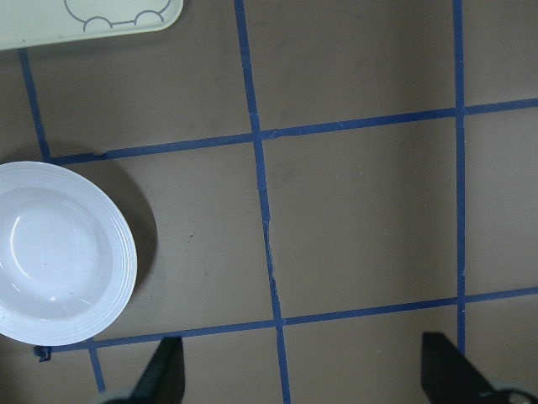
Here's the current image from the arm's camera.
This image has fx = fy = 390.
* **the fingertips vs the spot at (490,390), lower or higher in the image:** higher
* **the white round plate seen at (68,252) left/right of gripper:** left
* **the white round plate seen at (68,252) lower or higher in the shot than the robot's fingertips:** higher
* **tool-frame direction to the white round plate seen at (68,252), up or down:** down
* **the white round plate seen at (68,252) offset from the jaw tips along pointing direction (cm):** 31
